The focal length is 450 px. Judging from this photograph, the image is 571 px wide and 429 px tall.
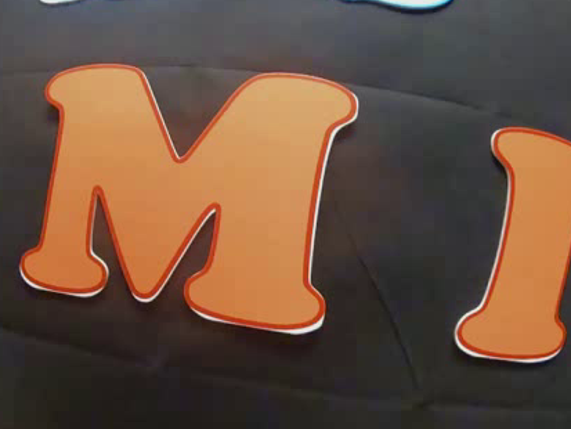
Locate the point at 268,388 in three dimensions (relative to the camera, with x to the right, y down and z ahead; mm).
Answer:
(-6, 87, 185)

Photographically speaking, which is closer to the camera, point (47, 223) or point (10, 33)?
point (47, 223)

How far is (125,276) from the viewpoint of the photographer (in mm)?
181

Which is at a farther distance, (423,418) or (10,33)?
(10,33)

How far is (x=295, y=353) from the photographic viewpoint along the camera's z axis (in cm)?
18.4

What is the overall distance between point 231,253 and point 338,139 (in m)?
0.07

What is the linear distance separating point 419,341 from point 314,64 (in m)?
0.15

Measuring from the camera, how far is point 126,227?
18.1cm

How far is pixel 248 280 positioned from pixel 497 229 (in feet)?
0.37

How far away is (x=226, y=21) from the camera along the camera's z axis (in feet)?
0.66

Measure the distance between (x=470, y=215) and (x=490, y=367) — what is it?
0.266 feet

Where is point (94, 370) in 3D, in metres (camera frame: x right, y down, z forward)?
(-0.091, 0.082, 0.185)

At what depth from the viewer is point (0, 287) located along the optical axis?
0.18 m

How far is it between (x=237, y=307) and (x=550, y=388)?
0.17 meters

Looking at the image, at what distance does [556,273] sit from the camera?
183mm

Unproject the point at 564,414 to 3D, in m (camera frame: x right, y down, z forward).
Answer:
(0.159, 0.111, 0.186)

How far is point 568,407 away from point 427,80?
20.2 centimetres

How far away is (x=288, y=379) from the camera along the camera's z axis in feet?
0.60

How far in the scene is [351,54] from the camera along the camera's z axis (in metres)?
0.20

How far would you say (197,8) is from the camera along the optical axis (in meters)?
0.21
